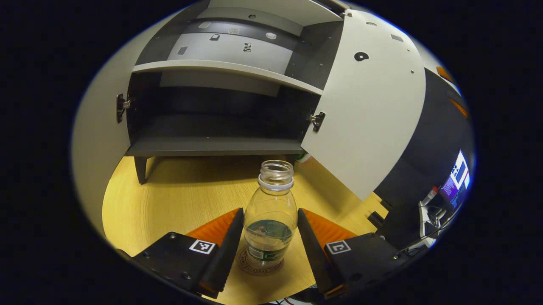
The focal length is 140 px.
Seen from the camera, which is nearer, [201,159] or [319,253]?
[319,253]

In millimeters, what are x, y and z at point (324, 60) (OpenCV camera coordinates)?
(161, -323, 291)

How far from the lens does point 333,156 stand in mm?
278

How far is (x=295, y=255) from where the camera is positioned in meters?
0.178

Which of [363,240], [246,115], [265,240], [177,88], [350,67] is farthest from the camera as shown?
[246,115]

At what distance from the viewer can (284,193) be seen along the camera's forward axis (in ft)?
0.379

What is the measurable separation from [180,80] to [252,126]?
0.332m

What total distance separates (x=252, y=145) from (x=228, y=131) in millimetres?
91

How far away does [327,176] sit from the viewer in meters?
0.467

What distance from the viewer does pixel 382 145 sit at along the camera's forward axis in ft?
0.594

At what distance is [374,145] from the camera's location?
195mm

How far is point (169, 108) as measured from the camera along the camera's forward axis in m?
0.364

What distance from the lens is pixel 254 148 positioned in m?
0.302

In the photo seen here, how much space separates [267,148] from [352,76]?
11.33 inches

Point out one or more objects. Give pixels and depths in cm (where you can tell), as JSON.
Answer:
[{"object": "cabinet", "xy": [212, 146], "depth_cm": 26.2}, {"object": "round coaster", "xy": [251, 266]}, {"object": "lit screen", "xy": [458, 178]}]

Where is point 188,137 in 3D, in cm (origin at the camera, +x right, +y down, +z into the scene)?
(-19.0, -4.6, 27.0)

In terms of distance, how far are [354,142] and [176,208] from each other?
0.387 metres

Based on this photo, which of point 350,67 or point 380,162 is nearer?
point 380,162
